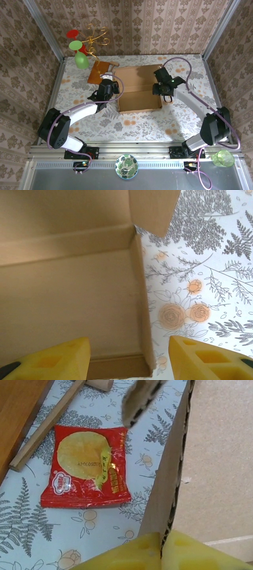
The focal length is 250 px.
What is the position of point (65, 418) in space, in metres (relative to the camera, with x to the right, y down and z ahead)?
(-0.074, -0.070, 0.315)

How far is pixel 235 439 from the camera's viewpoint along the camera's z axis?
0.387 feet

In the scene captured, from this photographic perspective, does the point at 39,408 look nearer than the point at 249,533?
No

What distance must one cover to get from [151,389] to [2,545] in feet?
0.72

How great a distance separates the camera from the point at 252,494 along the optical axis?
6.37 inches

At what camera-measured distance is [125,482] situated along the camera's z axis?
0.27 m

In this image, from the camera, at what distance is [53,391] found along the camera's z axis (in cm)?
33.5

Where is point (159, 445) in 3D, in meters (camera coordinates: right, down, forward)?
(0.042, -0.038, 0.318)

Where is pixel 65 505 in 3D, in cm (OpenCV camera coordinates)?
(-5.7, 2.9, 25.2)

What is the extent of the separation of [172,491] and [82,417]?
262mm

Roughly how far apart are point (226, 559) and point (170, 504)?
0.02 m

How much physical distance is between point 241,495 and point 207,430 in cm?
7.3

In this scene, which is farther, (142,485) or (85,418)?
(85,418)

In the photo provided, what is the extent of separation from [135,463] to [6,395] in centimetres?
16.6

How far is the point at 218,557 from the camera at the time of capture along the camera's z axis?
0.230 ft

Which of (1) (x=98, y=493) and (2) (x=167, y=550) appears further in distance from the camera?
(1) (x=98, y=493)

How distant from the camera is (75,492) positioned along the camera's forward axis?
25.4cm

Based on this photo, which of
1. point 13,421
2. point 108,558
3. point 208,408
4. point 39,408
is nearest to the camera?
point 108,558

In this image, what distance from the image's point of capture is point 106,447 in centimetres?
28.6

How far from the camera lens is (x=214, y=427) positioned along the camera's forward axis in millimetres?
108

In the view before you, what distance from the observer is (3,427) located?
0.27 metres

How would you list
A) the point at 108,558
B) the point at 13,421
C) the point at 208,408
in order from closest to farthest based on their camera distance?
the point at 108,558 → the point at 208,408 → the point at 13,421
